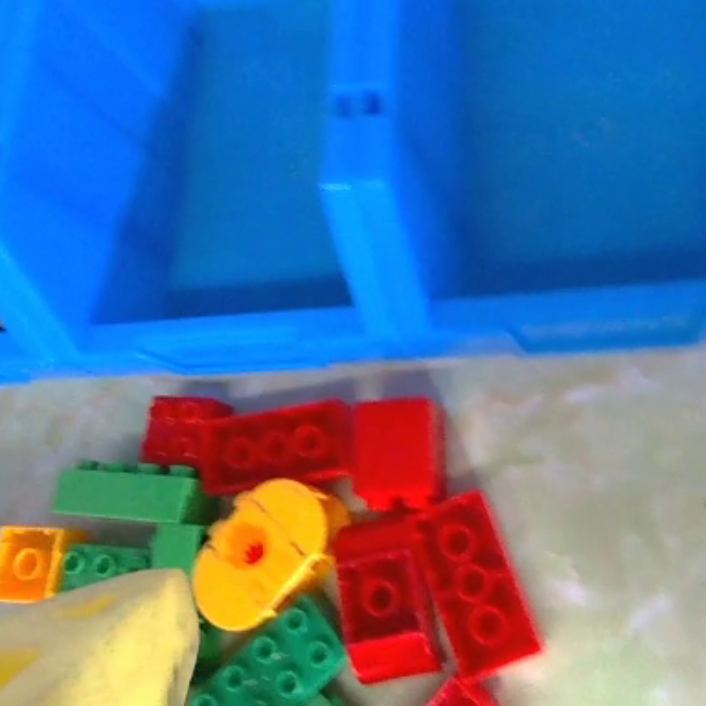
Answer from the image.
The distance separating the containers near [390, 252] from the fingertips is 7 in.
